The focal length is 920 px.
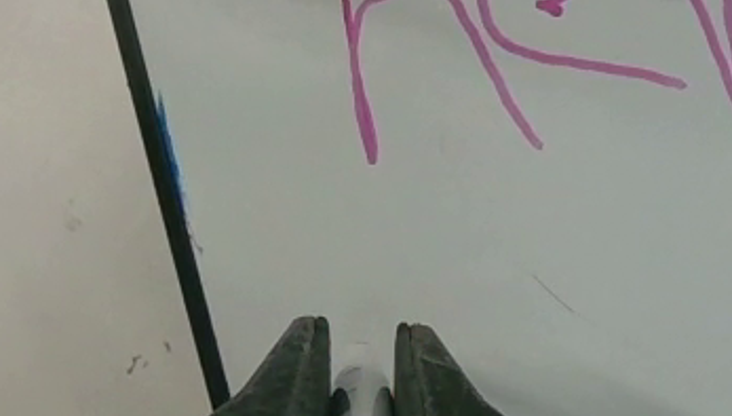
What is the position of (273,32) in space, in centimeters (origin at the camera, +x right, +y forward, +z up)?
(-2.1, 21.3, 4.0)

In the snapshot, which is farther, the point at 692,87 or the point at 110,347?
the point at 110,347

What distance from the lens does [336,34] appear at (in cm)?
20.8

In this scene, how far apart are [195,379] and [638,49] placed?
227 millimetres

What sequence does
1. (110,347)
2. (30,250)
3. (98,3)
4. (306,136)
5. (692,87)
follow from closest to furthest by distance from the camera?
(692,87)
(306,136)
(110,347)
(30,250)
(98,3)

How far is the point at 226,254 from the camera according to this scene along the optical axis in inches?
8.72

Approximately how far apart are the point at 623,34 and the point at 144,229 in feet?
0.849

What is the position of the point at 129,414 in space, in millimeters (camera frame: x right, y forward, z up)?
(-92, 357, -81)

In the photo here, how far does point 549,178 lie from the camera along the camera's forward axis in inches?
7.73

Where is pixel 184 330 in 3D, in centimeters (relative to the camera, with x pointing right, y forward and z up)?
(-7.2, 36.5, -4.9)

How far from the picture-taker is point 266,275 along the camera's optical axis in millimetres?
219

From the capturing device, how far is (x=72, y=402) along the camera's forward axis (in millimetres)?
370

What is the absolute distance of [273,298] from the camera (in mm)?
219

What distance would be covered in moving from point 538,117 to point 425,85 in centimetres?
2.6

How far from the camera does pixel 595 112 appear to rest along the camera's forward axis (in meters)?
0.192

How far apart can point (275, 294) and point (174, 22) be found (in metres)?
0.069

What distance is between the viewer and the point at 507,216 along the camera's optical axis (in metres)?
0.200

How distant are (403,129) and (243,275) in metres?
0.053

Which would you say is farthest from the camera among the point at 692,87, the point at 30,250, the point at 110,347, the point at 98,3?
the point at 98,3

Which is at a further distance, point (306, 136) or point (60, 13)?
point (60, 13)

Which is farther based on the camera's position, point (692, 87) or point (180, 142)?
point (180, 142)

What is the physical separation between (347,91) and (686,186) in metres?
0.077

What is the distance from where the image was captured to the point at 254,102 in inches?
8.50
